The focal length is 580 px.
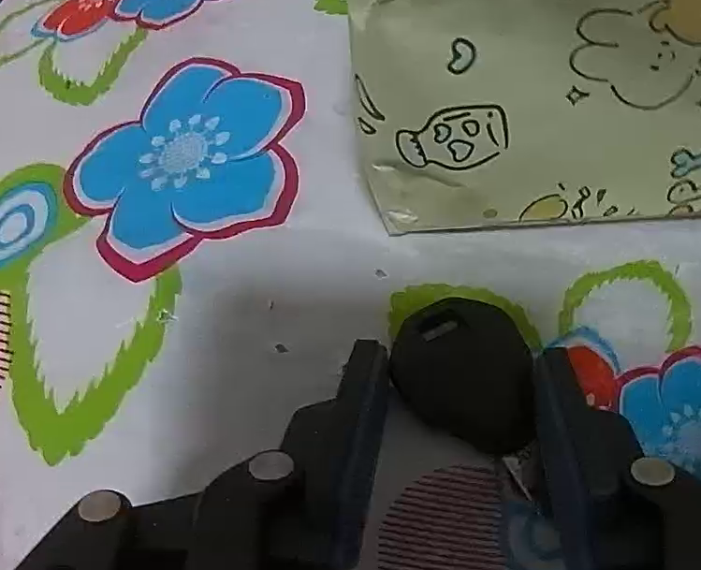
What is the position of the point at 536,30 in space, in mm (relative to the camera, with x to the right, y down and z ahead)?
(32, -45, 92)

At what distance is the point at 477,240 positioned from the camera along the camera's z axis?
0.15 m

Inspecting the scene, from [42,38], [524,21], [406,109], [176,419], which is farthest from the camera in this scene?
[42,38]

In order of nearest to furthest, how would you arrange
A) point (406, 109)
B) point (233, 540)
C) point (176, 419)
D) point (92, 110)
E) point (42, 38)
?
1. point (233, 540)
2. point (406, 109)
3. point (176, 419)
4. point (92, 110)
5. point (42, 38)

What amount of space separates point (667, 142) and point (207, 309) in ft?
0.40

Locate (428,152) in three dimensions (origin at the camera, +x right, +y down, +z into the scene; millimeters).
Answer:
(17, -29, 122)

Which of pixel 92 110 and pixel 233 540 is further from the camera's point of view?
pixel 92 110

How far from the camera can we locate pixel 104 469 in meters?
0.13

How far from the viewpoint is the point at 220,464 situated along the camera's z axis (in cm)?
12.6

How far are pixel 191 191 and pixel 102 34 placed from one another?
0.407ft

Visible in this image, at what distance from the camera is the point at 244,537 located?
0.229 ft

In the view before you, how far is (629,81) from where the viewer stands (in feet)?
0.33

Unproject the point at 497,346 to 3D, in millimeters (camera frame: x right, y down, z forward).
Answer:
(32, 14, 123)

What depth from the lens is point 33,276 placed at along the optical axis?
0.16m

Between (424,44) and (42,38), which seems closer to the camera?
(424,44)

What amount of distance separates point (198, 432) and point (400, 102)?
87 millimetres

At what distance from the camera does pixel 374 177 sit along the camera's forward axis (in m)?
0.14

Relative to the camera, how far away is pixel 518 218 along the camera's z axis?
0.14 m

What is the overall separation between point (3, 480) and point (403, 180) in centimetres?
13.2

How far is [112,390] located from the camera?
0.14m

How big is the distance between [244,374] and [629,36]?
11.2 cm

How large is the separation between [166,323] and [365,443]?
0.07m

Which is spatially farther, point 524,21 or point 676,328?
point 676,328
